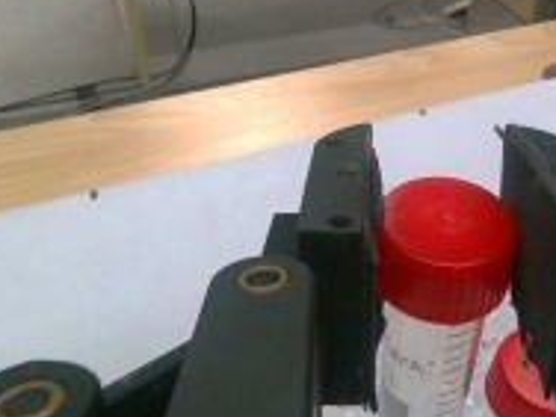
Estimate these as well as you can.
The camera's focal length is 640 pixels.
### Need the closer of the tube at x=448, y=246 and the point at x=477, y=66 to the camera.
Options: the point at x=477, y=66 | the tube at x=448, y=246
the tube at x=448, y=246

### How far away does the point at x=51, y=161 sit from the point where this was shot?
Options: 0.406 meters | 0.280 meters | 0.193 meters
0.406 meters

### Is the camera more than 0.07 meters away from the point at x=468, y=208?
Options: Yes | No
Yes

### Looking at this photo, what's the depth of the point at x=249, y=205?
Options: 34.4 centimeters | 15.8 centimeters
34.4 centimeters

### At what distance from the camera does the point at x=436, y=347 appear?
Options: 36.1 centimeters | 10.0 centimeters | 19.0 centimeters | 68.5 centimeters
10.0 centimeters

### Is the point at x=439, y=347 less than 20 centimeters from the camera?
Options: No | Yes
Yes

